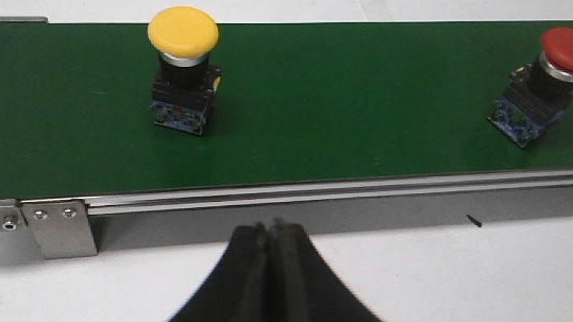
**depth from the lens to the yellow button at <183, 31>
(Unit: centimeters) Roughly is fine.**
28 cm or so.

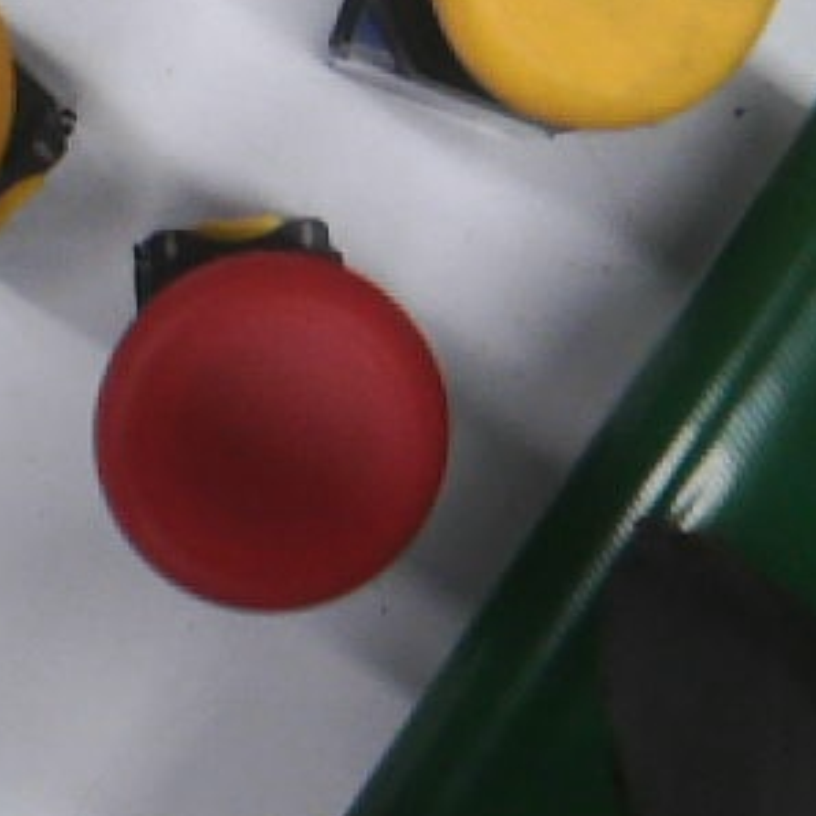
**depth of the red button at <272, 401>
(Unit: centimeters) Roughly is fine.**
14 cm or so.

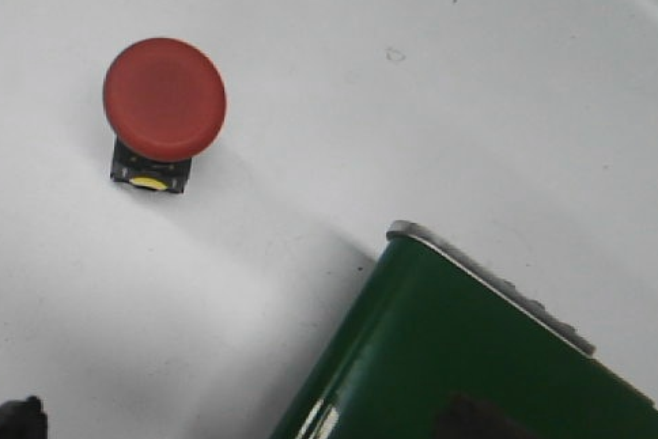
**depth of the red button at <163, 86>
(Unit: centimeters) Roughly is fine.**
21 cm or so.

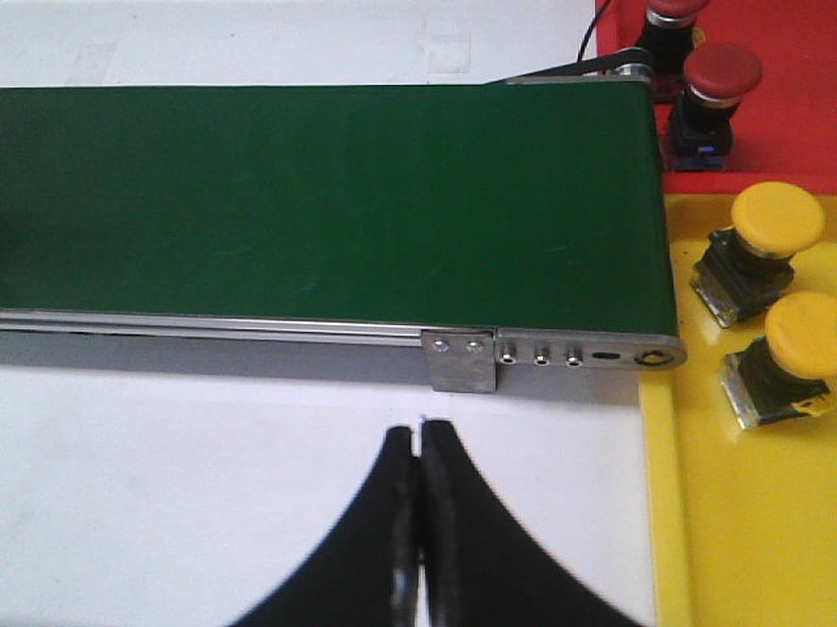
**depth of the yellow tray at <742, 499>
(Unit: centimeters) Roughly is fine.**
30 cm or so.

